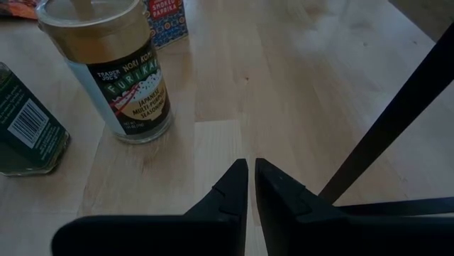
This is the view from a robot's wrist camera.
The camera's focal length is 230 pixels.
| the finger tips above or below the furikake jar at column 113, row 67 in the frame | below |
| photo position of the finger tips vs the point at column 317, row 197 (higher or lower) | higher |
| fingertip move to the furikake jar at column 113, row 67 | 8.7 centimetres left, 4.0 centimetres up and 6.0 centimetres forward |
